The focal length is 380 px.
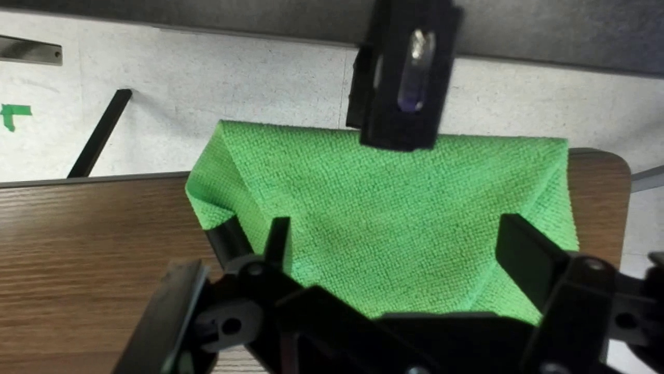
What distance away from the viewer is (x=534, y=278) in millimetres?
133

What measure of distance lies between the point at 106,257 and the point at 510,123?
33.47 inches

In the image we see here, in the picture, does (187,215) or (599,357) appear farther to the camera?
(187,215)

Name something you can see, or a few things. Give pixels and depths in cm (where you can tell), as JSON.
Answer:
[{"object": "black lever clamp", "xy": [402, 122]}, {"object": "green microfibre towel", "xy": [395, 197], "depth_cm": 19.1}]

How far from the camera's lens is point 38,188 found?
0.207 meters

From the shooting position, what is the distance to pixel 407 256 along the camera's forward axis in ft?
0.665

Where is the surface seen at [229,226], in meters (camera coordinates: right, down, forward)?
(-0.056, 0.020, 0.202)

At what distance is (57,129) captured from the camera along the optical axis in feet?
3.156

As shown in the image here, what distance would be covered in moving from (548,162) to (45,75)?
3.701 ft

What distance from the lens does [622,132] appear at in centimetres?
84.9

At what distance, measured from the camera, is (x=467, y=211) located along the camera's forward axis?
7.50 inches

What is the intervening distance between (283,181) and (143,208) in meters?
0.083

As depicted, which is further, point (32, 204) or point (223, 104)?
point (223, 104)

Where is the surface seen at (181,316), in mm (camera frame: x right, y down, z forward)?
(-37, 31, 92)

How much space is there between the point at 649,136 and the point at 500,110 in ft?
1.103

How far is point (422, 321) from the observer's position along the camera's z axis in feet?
0.308

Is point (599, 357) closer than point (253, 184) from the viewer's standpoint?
Yes

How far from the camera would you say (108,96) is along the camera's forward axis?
93.6cm
